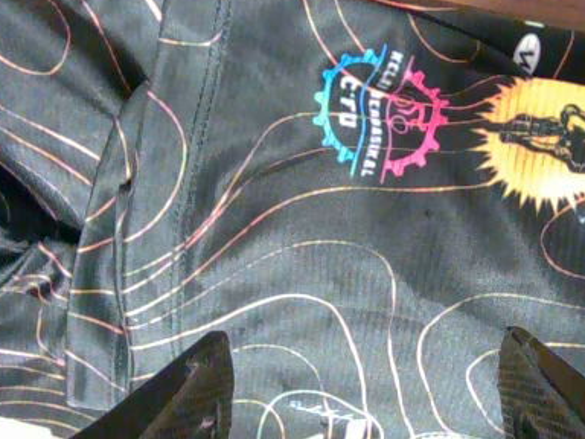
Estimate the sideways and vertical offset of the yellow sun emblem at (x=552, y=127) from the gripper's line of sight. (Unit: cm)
4.9 centimetres right and 3.3 centimetres up
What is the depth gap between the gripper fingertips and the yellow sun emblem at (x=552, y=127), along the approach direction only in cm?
5.1 centimetres
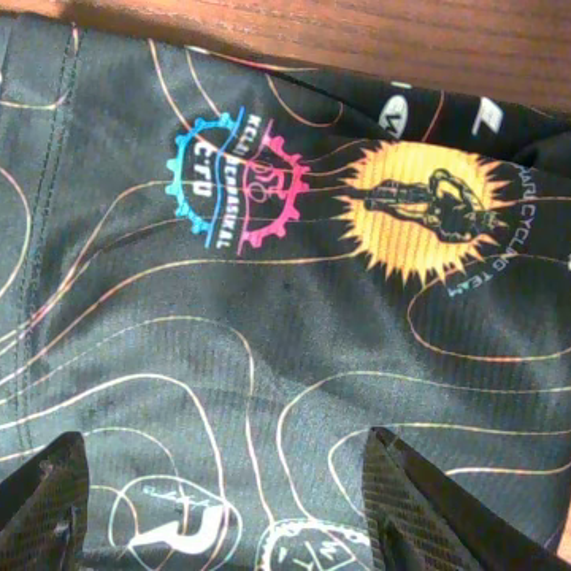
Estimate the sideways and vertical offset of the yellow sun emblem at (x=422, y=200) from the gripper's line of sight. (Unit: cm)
4.8 centimetres right and 3.8 centimetres up
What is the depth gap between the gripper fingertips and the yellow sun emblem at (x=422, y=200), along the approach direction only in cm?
4.9 centimetres
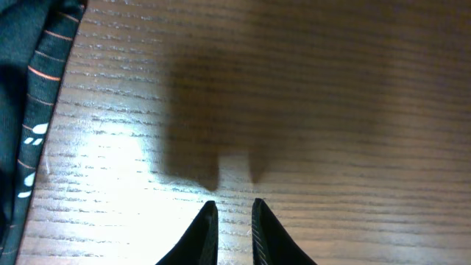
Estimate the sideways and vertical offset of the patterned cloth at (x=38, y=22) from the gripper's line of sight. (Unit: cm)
6.6 centimetres left and 7.1 centimetres up
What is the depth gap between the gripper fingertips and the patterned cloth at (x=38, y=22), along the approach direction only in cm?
1.6 centimetres
